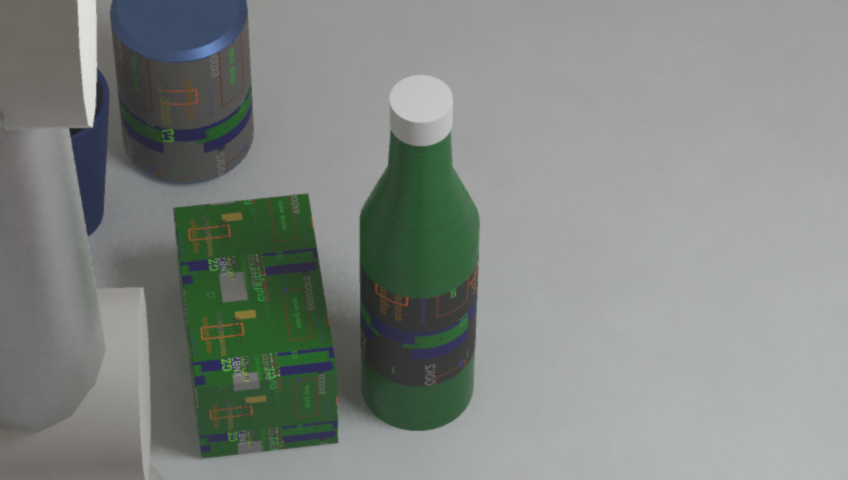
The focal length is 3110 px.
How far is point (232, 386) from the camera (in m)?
1.575
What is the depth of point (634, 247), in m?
1.712
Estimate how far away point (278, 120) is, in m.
1.767
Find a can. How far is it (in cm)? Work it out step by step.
Pixel: (183, 86)
Edge pixels: (118, 93), (251, 86)
Apparent size = sqrt((251 - 118)^2 + (93 - 86)^2) = 133 px
Physical size ≈ 7.3 cm
Distance = focal length * physical size / apparent size = 3110 * 7.3 / 133 = 170.7 cm
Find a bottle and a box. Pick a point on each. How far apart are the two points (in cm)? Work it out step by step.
Bottle: pixel (418, 269), depth ≈ 152.6 cm
Box: pixel (256, 326), depth ≈ 159.5 cm
Difference across the image ≈ 8.8 cm
Depth difference = 159.5 - 152.6 = 6.9 cm
Total distance = sqrt(difference across the image^2 + depth difference^2) = sqrt(8.8^2 + 6.9^2) = 11.2 cm
